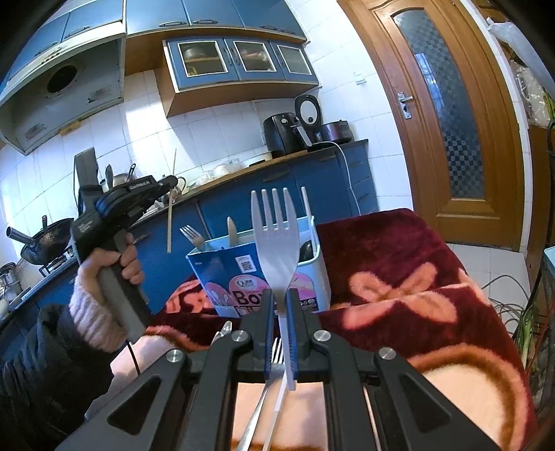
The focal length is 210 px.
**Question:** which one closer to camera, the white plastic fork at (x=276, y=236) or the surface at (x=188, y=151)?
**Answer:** That would be the white plastic fork at (x=276, y=236).

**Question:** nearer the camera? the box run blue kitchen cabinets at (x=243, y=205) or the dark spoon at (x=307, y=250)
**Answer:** the dark spoon

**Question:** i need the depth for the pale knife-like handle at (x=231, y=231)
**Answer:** Its depth is about 30.1 cm.

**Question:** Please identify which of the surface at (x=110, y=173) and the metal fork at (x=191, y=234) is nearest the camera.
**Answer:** The metal fork at (x=191, y=234) sits closer.

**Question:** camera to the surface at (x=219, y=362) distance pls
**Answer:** Around 6.3 cm.

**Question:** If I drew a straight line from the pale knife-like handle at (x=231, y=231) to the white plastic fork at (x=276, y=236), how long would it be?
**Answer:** Straight line: 17.7 cm.

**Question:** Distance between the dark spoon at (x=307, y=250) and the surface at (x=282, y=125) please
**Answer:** Around 108.8 cm.

